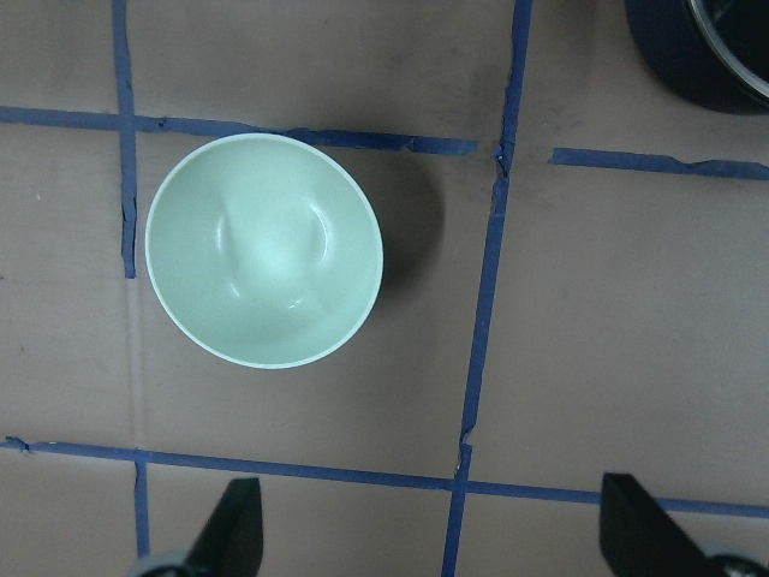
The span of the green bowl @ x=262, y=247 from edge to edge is 0.13m.
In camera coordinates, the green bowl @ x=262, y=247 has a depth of 0.36m.
